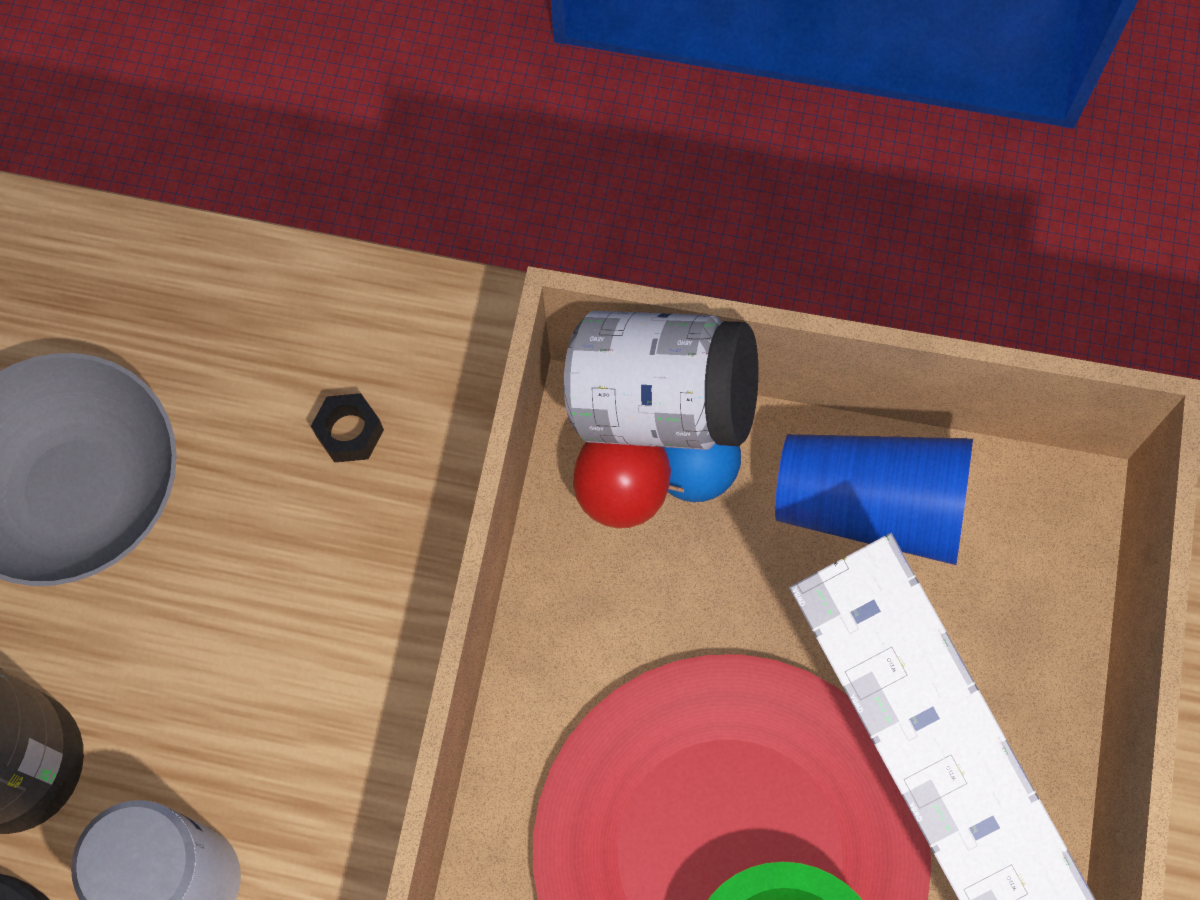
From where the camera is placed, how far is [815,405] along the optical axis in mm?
1102

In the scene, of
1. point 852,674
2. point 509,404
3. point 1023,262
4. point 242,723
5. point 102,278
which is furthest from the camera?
point 1023,262

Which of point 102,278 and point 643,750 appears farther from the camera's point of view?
point 102,278

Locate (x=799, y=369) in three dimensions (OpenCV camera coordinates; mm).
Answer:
(124, -50, 1050)

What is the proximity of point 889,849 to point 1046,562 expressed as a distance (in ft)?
0.687

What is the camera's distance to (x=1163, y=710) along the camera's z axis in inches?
36.17

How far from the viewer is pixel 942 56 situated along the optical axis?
6.856 ft

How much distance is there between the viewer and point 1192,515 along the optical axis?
0.954 meters

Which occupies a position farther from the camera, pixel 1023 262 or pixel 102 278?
pixel 1023 262

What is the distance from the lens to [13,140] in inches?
82.19

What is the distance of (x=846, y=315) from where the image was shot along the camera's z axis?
1.998 m

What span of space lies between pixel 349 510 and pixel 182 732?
172 millimetres

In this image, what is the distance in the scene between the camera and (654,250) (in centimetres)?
202.8

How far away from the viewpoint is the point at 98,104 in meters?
2.102

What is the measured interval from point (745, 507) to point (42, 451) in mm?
456

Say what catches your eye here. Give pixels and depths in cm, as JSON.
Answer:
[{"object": "nut", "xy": [340, 410], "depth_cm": 109.6}, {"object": "bowl", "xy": [78, 467], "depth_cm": 109.4}]

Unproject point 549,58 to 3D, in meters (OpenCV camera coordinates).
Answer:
(-0.063, -0.488, 2.115)

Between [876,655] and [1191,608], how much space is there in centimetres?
31.2
